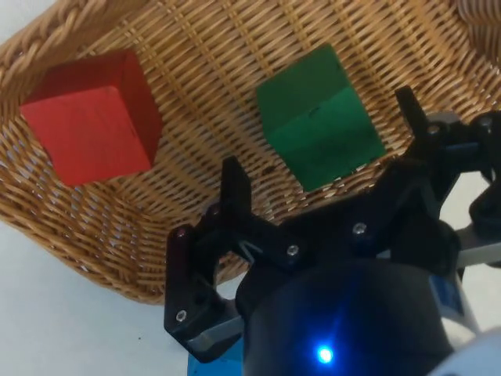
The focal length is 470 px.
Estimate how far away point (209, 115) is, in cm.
29.1
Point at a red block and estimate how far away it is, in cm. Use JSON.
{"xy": [92, 117], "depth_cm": 23.1}
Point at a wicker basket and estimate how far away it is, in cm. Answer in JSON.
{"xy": [196, 95], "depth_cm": 28.5}
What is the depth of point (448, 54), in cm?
27.5
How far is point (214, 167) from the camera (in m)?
0.32
